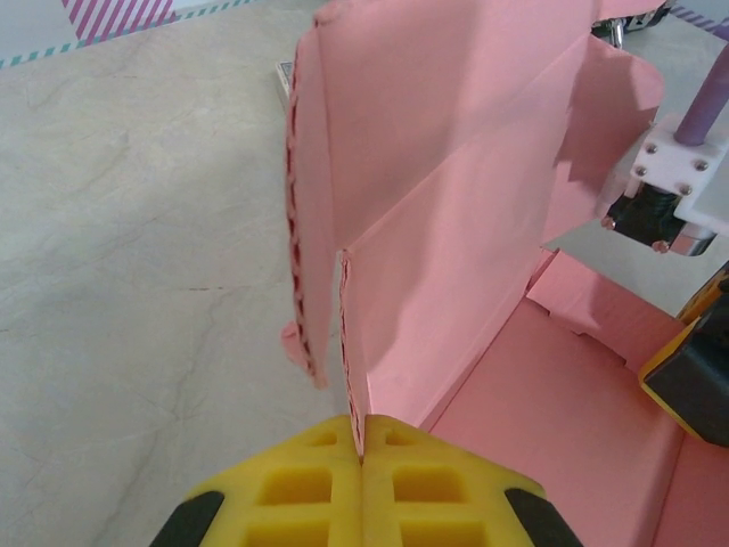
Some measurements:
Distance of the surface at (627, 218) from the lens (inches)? 6.5
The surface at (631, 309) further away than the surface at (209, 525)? yes
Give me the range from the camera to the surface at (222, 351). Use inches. 8.6
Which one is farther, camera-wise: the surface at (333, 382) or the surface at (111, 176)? surface at (111, 176)
